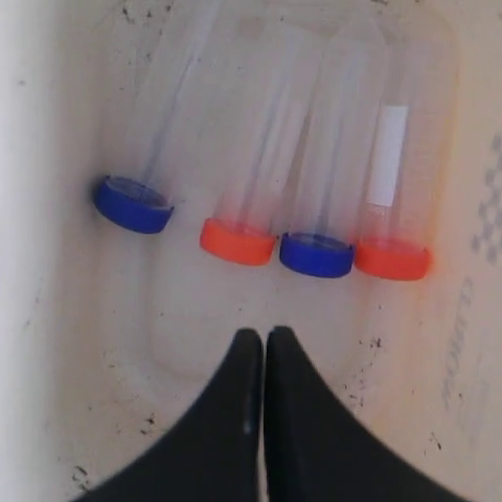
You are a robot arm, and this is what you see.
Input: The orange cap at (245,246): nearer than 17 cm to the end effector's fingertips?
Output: Yes.
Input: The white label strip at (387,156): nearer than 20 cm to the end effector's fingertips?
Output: Yes.
